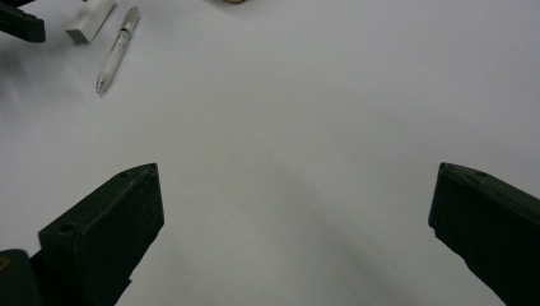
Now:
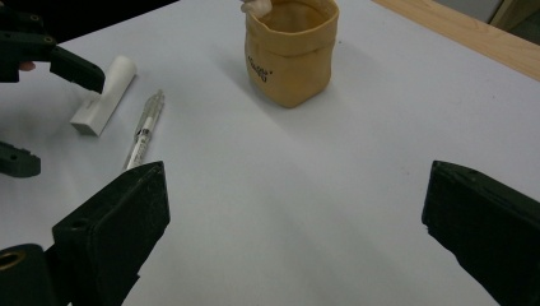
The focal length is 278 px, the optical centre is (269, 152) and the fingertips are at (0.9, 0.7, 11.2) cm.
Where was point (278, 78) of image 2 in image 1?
out of view
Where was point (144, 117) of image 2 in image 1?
[124, 23]
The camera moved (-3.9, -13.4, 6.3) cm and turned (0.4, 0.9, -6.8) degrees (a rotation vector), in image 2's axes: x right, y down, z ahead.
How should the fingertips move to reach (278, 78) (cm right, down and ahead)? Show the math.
Match in image 1: out of view, so can't triangulate
Estimated depth ≈ 23.3 cm
Right of the camera = (x − centre x) × depth ÷ focal length = (278 − 269) × 23.3 ÷ 278 = 0.8 cm
Down from the camera = (y − centre y) × depth ÷ focal length = (78 − 152) × 23.3 ÷ 278 = -6.2 cm
Offset = (right, down, depth) − fingertips = (0.8, -6.2, 23.3) − (0.9, 0.7, 11.2) = (-0.1, -6.9, 12.1) cm
Would the fingertips close on that exact spot? no
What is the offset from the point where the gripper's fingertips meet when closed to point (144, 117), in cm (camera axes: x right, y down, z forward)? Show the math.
Match in image 1: (124, 23)
Lens distortion: small
Without the rotation = (124, 23) rotated by (-0.4, -0.9, 6.8) degrees = (135, 8)
Disparity in y = 8 − 117 = -109 px
Pixels from centre = 8 − 152 = -144 px
Depth = (focal length × move down − pixels from centre × move ahead) ÷ disparity = (278 × (-13.4) − (-144) × 6.3) ÷ (-109) = (-3725.2 − (-907.2)) ÷ (-109) = -2818 ÷ (-109) = 25.9 cm
Right of the camera = (x − centre x) × depth ÷ focal length = (144 − 269) × 25.9 ÷ 278 = -11.6 cm
Down from the camera = (y − centre y) × depth ÷ focal length = (117 − 152) × 25.9 ÷ 278 = -3.3 cm
Offset = (right, down, depth) − fingertips = (-11.6, -3.3, 25.9) − (0.9, 0.7, 11.2) = (-12.5, -4.0, 14.7) cm
Would the fingertips close on that exact spot? no
